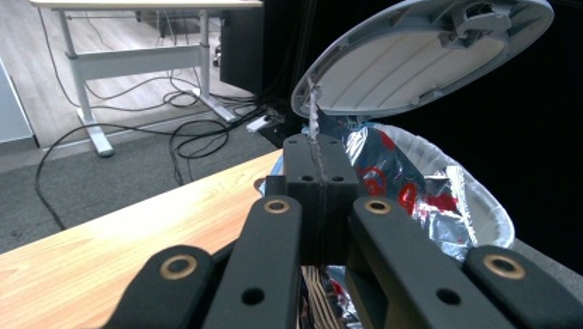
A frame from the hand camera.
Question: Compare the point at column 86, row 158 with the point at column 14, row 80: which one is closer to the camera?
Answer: point at column 86, row 158

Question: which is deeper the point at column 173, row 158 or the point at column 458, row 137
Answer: point at column 173, row 158

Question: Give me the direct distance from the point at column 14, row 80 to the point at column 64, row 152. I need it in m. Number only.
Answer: 0.96

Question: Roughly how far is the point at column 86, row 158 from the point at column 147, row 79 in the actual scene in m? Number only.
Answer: 1.01

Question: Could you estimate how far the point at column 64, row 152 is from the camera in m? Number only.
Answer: 1.54

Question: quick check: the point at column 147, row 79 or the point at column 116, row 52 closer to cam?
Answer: point at column 116, row 52

